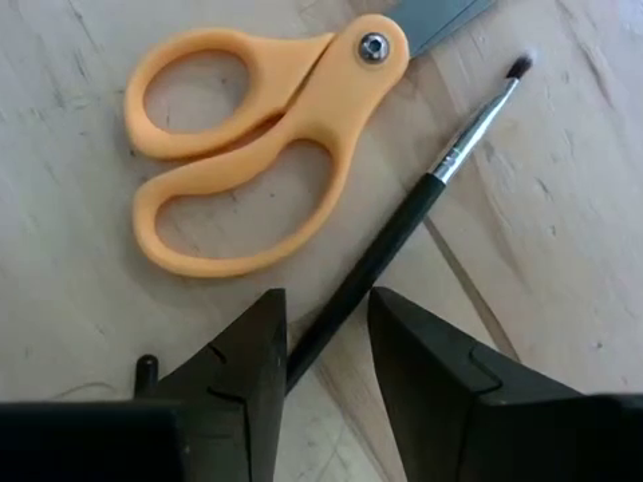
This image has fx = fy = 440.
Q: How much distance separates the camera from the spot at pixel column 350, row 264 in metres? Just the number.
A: 0.109
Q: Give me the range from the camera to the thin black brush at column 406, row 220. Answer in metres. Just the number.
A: 0.107
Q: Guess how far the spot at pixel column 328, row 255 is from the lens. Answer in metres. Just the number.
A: 0.109
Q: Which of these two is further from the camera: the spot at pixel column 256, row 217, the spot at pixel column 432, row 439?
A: spot at pixel column 256, row 217
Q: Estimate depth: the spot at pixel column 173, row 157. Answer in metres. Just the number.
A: 0.102
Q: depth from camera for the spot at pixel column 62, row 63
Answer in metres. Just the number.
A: 0.100
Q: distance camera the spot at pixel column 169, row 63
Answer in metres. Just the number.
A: 0.101
